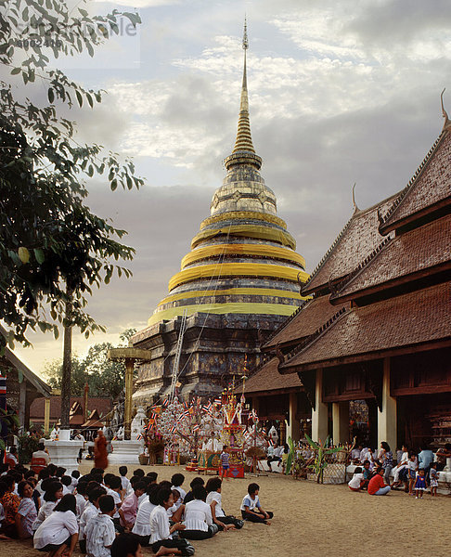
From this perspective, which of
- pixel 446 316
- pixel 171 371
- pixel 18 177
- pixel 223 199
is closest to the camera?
pixel 18 177

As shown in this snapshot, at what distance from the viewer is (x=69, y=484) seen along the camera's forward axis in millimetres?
9531

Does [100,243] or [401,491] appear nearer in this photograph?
[100,243]

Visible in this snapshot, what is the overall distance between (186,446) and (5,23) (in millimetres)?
20619

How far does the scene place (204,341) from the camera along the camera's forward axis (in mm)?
33219

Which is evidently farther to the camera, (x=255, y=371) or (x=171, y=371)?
(x=171, y=371)

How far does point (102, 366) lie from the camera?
66.3 m

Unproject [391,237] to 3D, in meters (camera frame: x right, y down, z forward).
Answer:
(5.31, -1.32, 20.98)

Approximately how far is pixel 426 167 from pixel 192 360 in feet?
57.3

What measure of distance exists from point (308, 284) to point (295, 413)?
5179 mm

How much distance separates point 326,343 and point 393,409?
2875 mm

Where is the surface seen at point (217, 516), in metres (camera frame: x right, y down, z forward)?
(-0.12, 3.49, 9.59)

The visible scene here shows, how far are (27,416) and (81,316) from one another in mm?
15861

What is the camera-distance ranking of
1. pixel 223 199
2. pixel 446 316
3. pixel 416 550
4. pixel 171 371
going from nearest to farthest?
pixel 416 550, pixel 446 316, pixel 171 371, pixel 223 199

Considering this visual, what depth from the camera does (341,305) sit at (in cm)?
2286

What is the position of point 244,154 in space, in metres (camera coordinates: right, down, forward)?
(1.25, -8.13, 42.97)

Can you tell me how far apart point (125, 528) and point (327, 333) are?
11.6 m

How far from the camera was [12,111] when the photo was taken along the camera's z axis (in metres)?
6.57

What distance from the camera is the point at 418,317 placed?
15617 millimetres

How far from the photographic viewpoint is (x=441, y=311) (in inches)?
594

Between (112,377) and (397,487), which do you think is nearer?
(397,487)

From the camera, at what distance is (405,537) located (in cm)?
897

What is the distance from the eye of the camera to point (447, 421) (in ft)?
56.0
